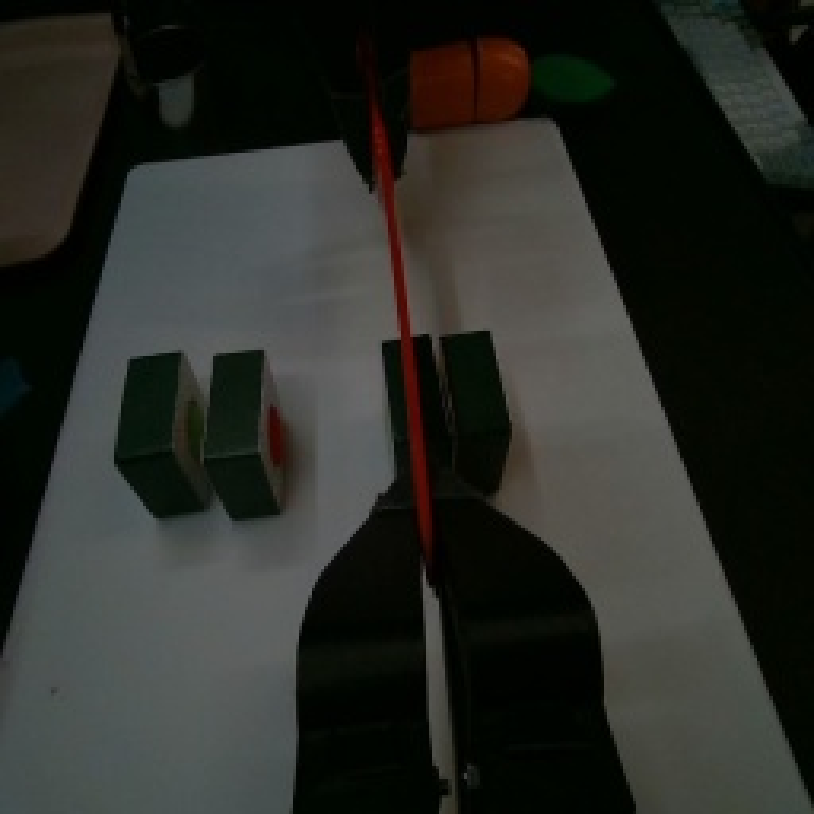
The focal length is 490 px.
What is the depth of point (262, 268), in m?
0.247
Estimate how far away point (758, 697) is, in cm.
15.1
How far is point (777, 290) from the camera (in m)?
0.235
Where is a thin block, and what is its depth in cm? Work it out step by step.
Pixel: (481, 427)
Edge pixels: (454, 414), (508, 409)
Size in the image = sqrt((508 - 454)**2 + (414 - 409)**2) = 54 px
Physical size ~ 1.8 cm
Distance = focal length * physical size / size in the image = 490 * 1.8 / 54 = 16.3 cm
